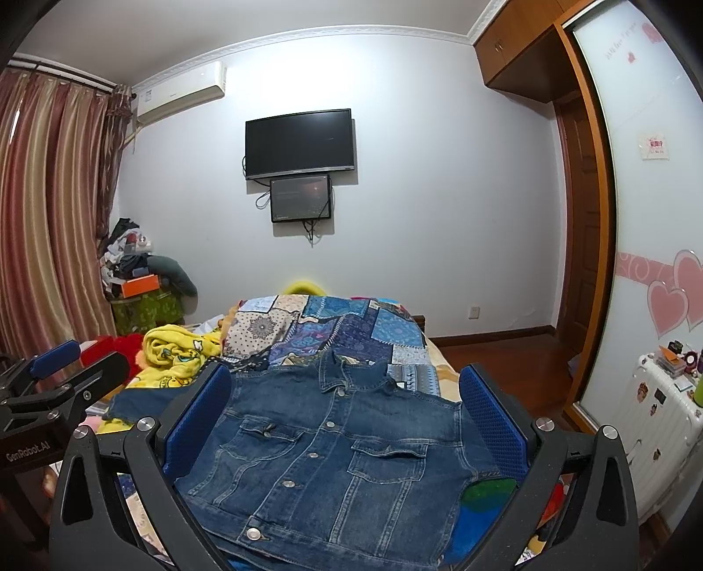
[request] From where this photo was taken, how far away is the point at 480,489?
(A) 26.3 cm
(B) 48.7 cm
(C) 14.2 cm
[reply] A
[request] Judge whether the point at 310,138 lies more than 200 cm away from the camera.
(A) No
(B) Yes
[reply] A
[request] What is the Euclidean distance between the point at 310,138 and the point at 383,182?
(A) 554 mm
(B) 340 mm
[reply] A
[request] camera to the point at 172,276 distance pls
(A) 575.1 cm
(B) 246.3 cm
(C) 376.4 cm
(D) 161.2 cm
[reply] D
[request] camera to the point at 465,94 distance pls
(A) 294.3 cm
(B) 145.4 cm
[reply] B
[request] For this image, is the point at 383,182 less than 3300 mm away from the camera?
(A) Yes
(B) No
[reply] A
